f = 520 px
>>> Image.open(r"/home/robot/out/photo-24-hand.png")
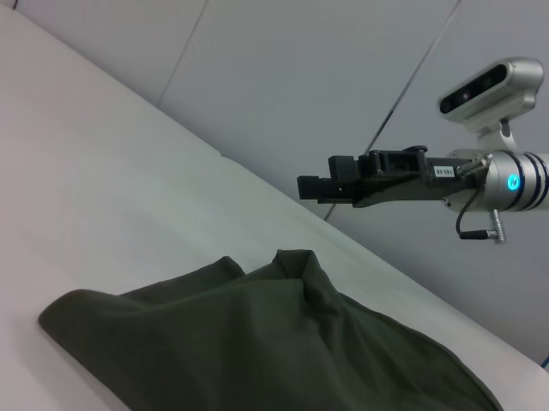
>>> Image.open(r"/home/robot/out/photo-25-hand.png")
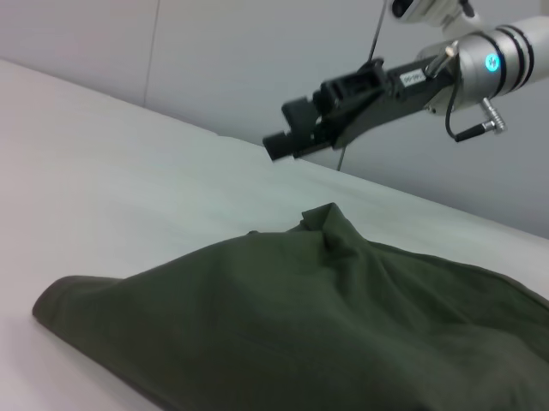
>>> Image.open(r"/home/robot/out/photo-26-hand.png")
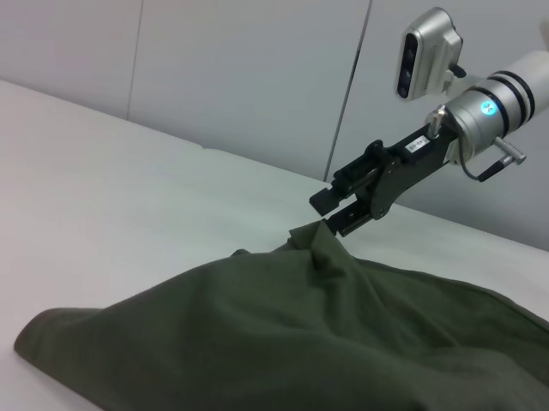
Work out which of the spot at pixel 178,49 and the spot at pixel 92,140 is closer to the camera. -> the spot at pixel 92,140
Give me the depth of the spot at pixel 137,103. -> 95.8cm
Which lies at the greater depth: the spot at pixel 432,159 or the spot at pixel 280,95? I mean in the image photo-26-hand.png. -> the spot at pixel 280,95
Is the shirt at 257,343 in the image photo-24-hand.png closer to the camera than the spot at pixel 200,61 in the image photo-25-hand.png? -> yes
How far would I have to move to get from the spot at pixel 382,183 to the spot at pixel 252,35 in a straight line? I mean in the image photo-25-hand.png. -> 32.6cm
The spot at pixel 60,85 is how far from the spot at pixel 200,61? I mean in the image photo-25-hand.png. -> 26.0cm
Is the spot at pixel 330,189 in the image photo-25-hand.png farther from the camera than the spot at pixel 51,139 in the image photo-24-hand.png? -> yes
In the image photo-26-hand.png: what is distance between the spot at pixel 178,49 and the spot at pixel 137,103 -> 12.9cm
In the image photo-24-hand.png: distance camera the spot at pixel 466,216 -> 80.3cm
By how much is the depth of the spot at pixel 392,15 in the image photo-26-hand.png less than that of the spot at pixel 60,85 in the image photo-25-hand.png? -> 17.9cm
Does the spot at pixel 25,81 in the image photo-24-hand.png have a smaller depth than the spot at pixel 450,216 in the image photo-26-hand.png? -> yes
